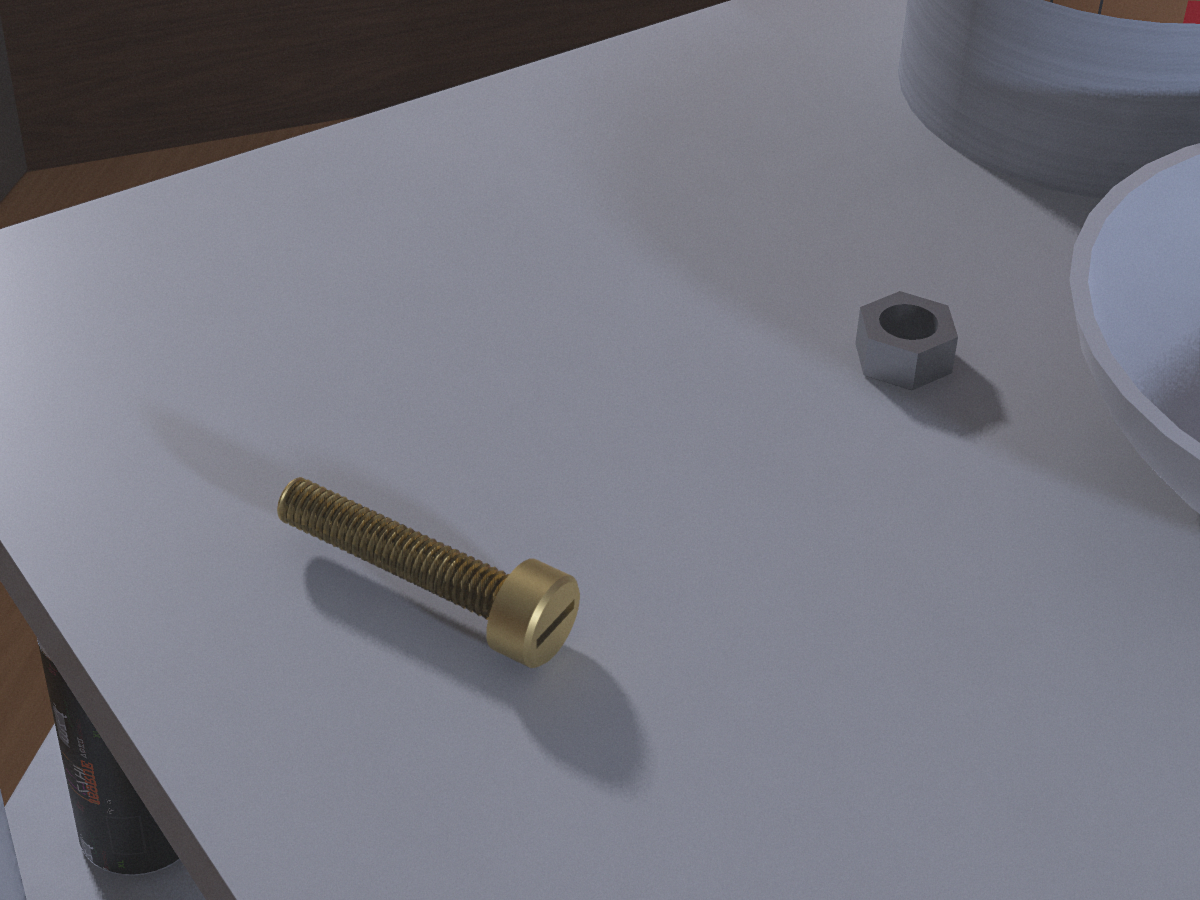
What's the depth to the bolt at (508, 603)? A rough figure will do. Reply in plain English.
The z-distance from the camera to the bolt at (508, 603) is 12 inches.
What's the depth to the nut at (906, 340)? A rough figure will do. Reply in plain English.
The nut at (906, 340) is at a depth of 15 inches.
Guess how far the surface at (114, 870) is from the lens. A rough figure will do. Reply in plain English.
Seen from the camera, the surface at (114, 870) lies at a depth of 36 inches.
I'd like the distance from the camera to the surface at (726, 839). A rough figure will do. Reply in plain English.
Looking through the camera, the surface at (726, 839) is about 12 inches away.
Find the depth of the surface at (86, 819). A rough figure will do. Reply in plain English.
Along the camera's viewing axis, the surface at (86, 819) is 35 inches out.
